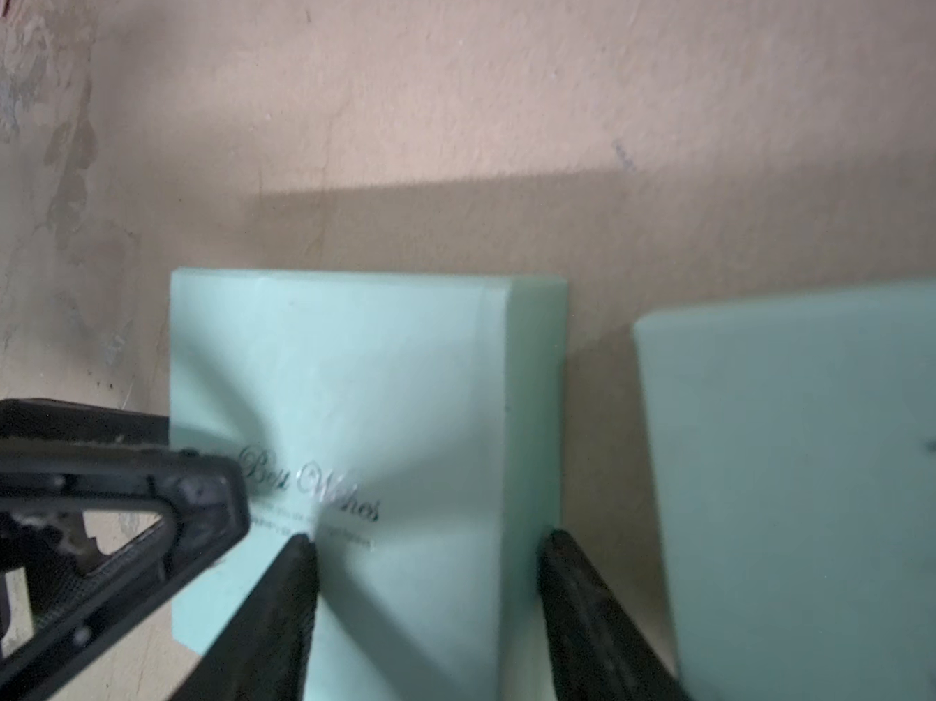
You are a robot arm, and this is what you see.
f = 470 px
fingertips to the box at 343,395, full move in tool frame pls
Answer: Move the gripper 17 millimetres left, 31 millimetres up and 13 millimetres forward.
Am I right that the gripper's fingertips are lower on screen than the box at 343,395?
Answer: Yes.
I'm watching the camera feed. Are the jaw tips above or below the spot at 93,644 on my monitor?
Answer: The jaw tips appear above the spot at 93,644 in the picture.
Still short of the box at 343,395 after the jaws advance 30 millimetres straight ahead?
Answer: no
